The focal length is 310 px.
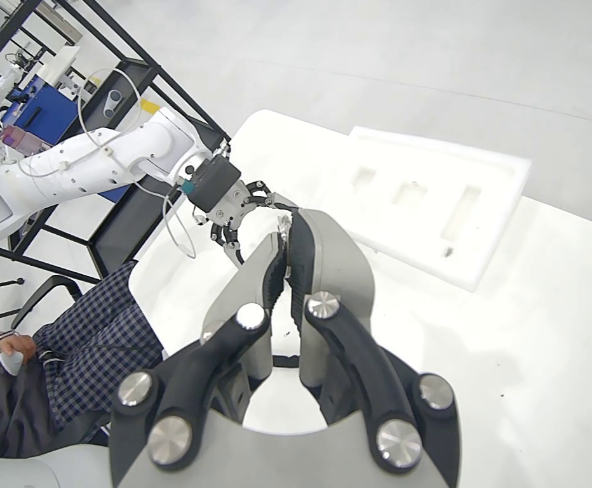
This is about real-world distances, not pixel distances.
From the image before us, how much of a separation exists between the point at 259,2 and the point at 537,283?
10.312 ft

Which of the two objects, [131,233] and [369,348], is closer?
[369,348]

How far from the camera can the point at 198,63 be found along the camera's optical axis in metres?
2.625

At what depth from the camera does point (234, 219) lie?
1.481 ft

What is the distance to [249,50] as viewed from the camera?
89.44 inches

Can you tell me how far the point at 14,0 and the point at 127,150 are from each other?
6722 mm

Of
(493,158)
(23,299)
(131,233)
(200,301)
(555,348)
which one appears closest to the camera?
(555,348)

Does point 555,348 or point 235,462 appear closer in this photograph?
point 235,462

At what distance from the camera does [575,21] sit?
3.607 ft

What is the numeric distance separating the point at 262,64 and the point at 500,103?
1.622m

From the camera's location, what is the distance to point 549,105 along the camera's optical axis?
1.046 m

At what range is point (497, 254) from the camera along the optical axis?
0.430m

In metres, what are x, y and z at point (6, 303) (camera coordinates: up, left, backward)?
(-0.513, 2.476, -2.469)

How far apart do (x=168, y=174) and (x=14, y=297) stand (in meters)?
2.984

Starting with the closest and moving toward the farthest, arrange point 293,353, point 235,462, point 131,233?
point 235,462 → point 293,353 → point 131,233

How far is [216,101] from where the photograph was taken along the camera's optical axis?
220.6 cm

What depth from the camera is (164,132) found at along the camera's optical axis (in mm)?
419

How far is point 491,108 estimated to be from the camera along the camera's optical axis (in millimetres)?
1156

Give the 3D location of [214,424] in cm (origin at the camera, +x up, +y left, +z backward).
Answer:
(-3.7, 1.7, -6.3)

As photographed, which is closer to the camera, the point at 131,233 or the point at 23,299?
the point at 131,233

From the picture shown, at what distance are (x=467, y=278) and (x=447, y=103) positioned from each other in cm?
116.7

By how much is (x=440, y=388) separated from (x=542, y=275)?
441 millimetres

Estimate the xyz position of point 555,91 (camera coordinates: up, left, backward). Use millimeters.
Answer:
(581, -988, -1051)
